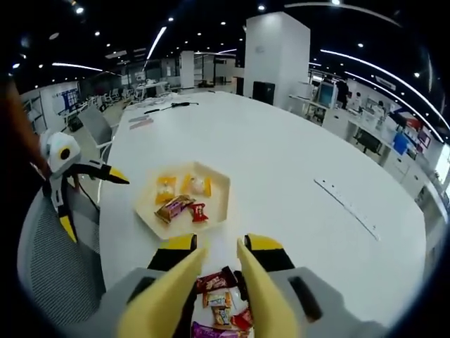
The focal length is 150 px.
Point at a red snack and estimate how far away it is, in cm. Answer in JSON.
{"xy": [199, 217], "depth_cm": 26.9}
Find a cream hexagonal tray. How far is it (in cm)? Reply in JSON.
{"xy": [216, 208], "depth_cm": 30.2}
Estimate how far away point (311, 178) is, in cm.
39.6
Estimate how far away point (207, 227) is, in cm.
24.9
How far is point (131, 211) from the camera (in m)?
0.28
